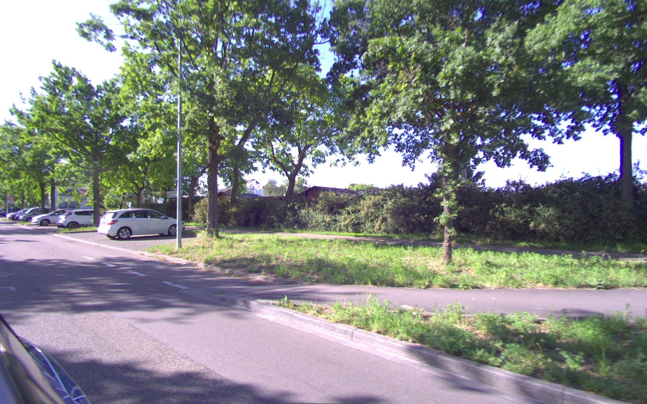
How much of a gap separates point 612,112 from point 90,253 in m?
20.2

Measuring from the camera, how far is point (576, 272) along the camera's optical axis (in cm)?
642

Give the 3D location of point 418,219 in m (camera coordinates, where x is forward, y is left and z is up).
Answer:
(15.72, -4.65, -0.83)

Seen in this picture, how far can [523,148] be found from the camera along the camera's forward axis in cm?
1545

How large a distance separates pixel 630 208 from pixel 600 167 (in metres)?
2.25

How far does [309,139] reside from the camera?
59.7 feet

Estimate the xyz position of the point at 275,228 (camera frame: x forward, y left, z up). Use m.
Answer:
(21.61, 2.77, -1.69)

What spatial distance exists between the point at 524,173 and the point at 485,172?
8.76 metres

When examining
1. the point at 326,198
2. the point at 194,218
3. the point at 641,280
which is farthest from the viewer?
the point at 194,218

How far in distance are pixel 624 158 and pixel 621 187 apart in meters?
1.02

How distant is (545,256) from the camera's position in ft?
30.3

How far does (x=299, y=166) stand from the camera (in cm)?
2260

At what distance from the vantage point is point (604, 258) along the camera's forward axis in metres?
8.63

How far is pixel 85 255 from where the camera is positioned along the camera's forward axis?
11.6 meters

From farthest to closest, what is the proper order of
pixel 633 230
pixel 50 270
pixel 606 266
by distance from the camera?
1. pixel 633 230
2. pixel 50 270
3. pixel 606 266

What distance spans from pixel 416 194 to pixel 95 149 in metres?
20.8

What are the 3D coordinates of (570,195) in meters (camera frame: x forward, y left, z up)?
(12.85, -9.64, 0.22)

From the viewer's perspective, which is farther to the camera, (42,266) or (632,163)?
(632,163)

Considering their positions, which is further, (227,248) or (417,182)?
(417,182)

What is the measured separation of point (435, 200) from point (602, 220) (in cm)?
595

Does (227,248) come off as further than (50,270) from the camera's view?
Yes

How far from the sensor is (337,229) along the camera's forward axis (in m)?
18.4

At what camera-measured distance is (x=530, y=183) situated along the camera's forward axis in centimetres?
1453
